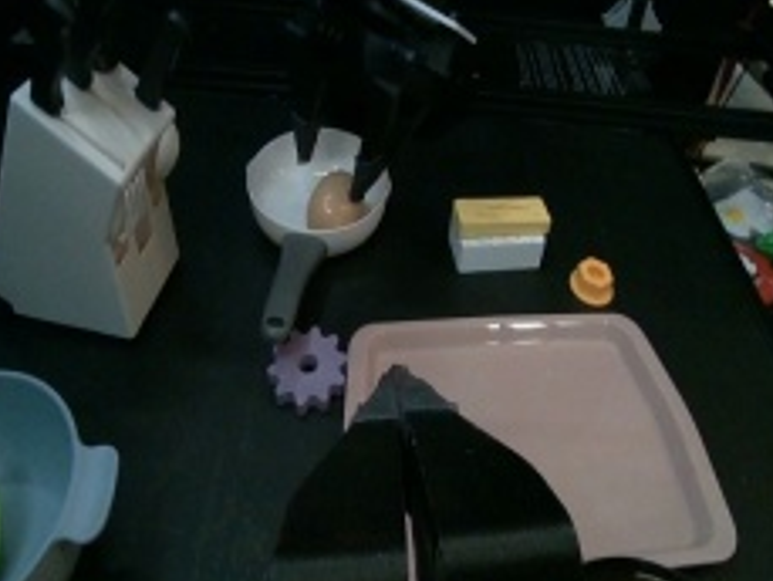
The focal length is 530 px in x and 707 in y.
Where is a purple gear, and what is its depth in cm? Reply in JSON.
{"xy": [308, 376], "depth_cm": 34.0}
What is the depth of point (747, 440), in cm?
33.6
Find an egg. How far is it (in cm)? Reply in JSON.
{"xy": [345, 197], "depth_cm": 40.1}
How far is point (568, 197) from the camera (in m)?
0.477
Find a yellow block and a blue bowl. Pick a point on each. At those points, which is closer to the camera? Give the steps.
Yellow block: pixel (501, 224), depth ≈ 40.1 cm
Blue bowl: pixel (32, 484), depth ≈ 28.4 cm
Depths: 28.4 < 40.1
Closer: blue bowl
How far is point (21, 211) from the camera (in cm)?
31.3
